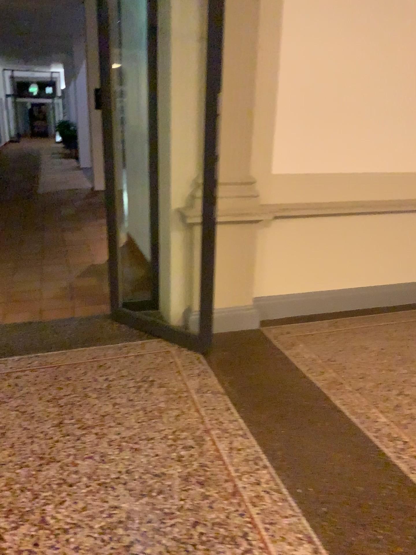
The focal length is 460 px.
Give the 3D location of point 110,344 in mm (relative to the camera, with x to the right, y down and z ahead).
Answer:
(-640, 485, 3070)

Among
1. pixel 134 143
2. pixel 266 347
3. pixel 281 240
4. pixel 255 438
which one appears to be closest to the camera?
pixel 255 438

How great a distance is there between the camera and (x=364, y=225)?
3.71 metres

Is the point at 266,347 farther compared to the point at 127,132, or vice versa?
the point at 127,132

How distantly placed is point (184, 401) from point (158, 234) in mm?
1264

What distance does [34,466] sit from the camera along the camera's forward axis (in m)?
1.98

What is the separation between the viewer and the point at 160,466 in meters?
2.01

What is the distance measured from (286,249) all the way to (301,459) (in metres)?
1.79

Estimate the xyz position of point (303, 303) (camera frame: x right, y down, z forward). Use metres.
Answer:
(0.77, 0.26, 3.70)

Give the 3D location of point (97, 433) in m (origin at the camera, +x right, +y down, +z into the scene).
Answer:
(-0.52, 0.77, 2.20)

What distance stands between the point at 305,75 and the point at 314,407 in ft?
7.15

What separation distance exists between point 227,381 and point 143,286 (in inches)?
66.2

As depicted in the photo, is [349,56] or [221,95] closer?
[221,95]

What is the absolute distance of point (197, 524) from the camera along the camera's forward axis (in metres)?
1.73

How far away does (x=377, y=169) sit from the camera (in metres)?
3.57

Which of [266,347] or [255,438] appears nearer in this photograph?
[255,438]

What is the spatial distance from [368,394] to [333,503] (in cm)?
90

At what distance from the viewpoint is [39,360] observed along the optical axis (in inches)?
112

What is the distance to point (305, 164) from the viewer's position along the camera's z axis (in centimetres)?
338

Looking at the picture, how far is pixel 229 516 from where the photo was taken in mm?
1763

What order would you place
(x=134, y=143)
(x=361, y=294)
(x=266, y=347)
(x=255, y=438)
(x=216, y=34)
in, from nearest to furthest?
1. (x=255, y=438)
2. (x=216, y=34)
3. (x=266, y=347)
4. (x=361, y=294)
5. (x=134, y=143)

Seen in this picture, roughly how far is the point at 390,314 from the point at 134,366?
85.3 inches

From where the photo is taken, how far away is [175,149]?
301 cm
